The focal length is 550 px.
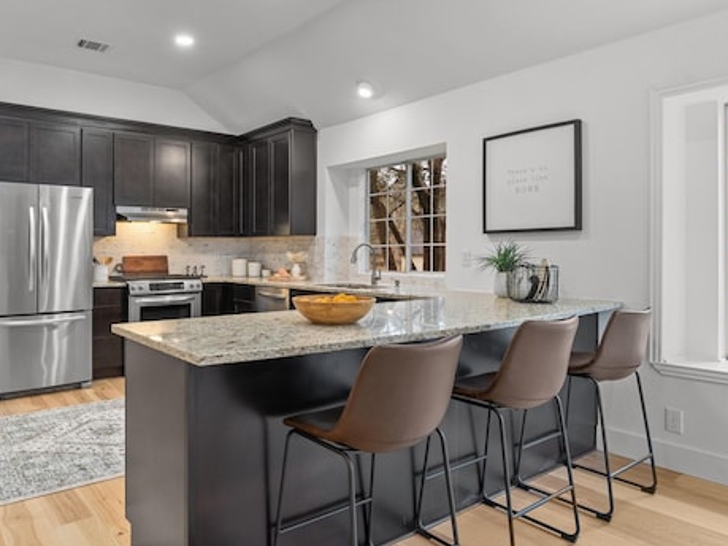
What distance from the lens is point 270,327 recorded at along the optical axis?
2092 mm

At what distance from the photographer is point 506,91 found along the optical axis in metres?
3.89

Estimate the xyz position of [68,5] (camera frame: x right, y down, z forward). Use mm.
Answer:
(-2065, -1871, 3676)

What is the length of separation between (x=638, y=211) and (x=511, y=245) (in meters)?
0.81

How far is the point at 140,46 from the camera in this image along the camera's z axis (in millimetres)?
4465

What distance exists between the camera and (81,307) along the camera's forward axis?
4.57 metres

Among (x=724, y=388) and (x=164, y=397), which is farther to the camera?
(x=724, y=388)

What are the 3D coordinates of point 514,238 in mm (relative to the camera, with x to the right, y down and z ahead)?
(1005, -232, 3872)

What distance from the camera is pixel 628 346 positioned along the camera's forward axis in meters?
2.83

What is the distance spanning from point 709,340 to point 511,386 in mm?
1698

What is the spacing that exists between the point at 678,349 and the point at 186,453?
9.31 feet

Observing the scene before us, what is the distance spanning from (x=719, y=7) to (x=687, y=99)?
449 millimetres

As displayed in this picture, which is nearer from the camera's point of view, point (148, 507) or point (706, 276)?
point (148, 507)

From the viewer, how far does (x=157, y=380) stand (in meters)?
1.83

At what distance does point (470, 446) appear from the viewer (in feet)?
8.75

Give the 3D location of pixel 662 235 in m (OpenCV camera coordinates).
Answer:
(1.60, -0.20, 3.18)

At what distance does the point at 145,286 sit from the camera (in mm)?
4910

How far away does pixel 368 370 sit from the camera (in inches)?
64.1

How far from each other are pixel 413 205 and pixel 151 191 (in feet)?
8.44

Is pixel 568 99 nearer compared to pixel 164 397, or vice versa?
pixel 164 397

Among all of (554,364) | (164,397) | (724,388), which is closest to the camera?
(164,397)

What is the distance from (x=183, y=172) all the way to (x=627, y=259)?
4.16m

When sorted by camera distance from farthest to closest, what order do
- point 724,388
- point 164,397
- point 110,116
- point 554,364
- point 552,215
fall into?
point 110,116 → point 552,215 → point 724,388 → point 554,364 → point 164,397
